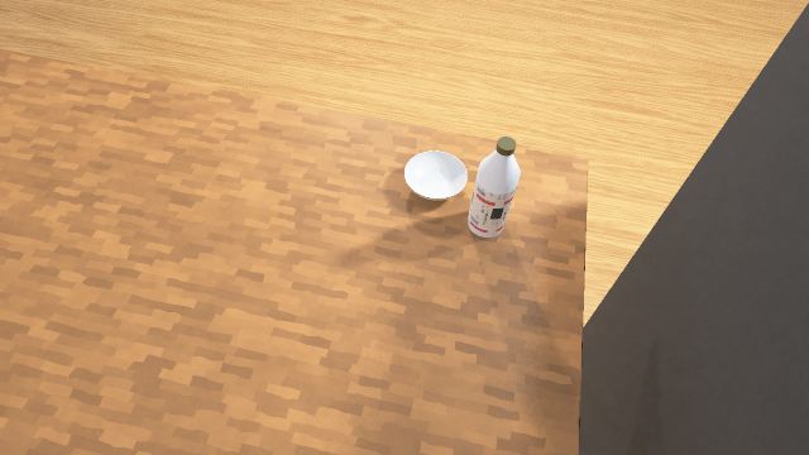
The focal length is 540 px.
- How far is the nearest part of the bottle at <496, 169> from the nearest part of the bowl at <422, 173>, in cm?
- 3.4 centimetres
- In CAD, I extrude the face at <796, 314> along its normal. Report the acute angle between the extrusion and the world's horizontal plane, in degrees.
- 0 degrees
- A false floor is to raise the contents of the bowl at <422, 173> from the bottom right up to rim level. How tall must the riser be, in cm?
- 3.0 centimetres
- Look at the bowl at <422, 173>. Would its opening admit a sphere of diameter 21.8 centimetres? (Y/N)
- N
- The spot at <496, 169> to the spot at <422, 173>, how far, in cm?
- 23.6 centimetres
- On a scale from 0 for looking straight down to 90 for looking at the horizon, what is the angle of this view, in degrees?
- 36 degrees
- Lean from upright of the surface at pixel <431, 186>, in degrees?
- 90 degrees
